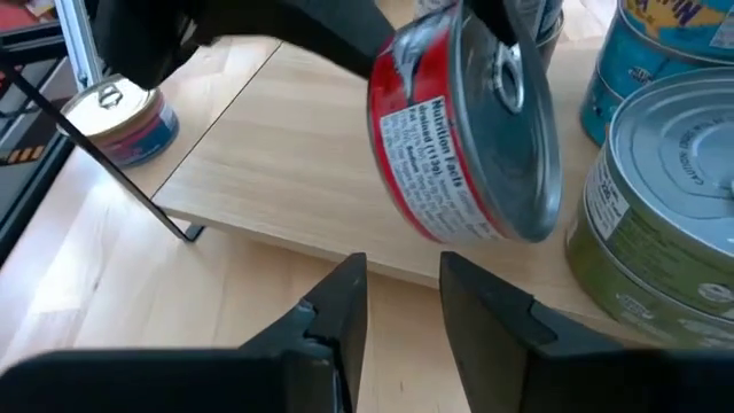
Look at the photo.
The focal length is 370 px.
In the image from the wrist camera, what shift lines the gripper up on the green-labelled tin seen at (661, 176) in cm? No need to be exact. -> right 8 centimetres; up 2 centimetres
Please check if the fingers are aligned to the blue-and-red labelled tin seen at (689, 24) within 5 centimetres. -> no
In the approach direction, what's the distance between the fingertips and the gold lid in cm? No need to be exact. -> 23 centimetres
Estimate the gripper-frame move that brings the fingertips to the blue-and-white can seen at (602, 99). I need it in cm. No need to be exact. -> right 11 centimetres; up 4 centimetres; forward 10 centimetres
